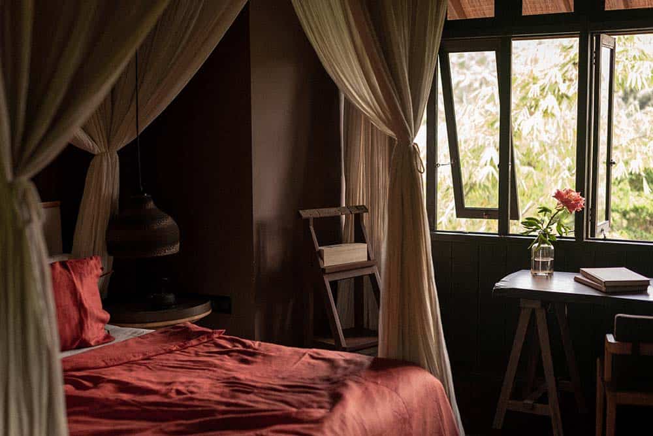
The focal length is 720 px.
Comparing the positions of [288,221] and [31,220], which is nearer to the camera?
[31,220]

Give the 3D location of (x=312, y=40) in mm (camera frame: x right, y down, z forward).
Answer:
(-64, -805, 3285)

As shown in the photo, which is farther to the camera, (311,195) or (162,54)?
(311,195)

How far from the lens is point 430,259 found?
3.17 meters

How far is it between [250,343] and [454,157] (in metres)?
1.93

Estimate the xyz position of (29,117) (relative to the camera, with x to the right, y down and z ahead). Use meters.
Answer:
(-0.71, -0.24, 1.74)

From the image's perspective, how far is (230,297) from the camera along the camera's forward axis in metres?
4.12

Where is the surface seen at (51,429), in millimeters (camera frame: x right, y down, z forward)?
(-632, 484, 1663)

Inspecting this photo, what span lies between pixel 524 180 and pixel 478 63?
0.77 meters

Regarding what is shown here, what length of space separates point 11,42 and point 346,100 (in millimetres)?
3139

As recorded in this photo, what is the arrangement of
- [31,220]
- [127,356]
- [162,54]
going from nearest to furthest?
[31,220] < [127,356] < [162,54]

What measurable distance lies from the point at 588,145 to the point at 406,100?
157cm

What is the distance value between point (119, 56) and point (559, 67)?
122 inches

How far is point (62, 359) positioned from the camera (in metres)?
2.95

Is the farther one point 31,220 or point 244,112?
point 244,112

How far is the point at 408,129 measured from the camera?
3135 millimetres

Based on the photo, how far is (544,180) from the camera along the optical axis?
14.3 feet

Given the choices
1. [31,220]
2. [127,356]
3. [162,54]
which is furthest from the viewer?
[162,54]

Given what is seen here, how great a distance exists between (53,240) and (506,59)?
111 inches

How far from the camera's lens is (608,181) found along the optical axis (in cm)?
418

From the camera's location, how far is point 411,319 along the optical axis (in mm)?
3121

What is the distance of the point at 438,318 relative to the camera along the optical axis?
3.17 metres

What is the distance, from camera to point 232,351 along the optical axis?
3.21m
